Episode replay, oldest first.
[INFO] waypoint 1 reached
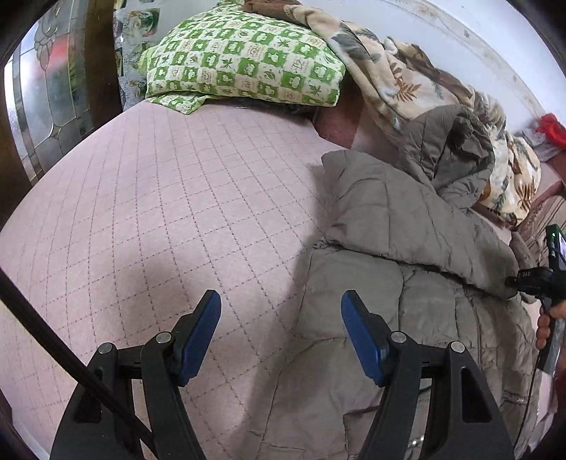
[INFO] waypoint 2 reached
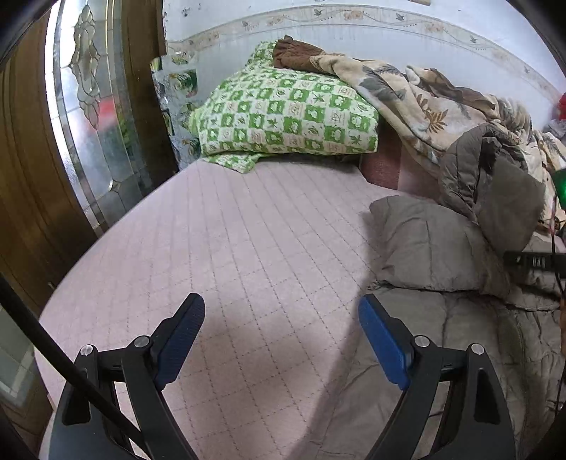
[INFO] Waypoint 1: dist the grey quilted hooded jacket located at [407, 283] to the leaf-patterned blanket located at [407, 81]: 0.506 m
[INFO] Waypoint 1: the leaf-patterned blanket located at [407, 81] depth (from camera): 0.374 m
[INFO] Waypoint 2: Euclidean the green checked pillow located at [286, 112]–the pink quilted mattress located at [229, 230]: 0.289 m
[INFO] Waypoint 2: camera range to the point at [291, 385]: 0.173 m
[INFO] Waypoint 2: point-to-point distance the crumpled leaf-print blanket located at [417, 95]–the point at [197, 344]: 0.678 m
